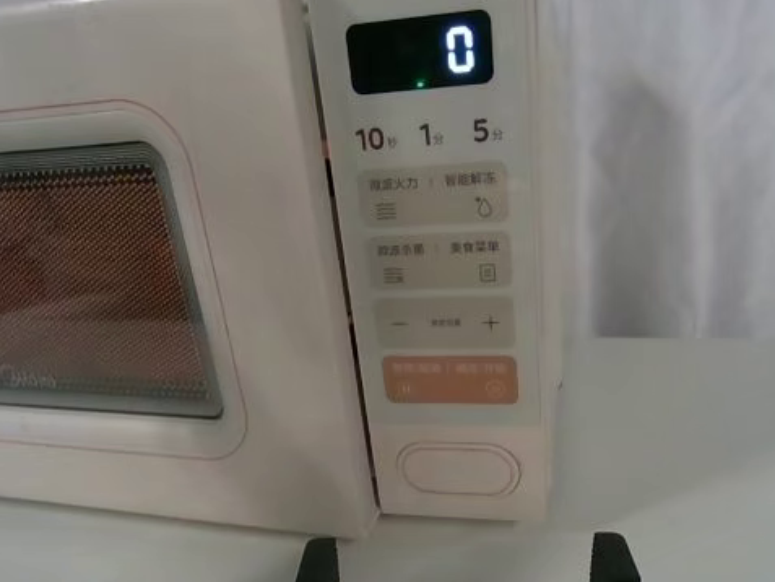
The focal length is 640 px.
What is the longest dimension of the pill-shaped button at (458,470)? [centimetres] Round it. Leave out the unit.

6

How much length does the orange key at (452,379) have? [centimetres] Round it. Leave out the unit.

6

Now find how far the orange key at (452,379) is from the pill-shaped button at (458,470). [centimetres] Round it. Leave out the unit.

5

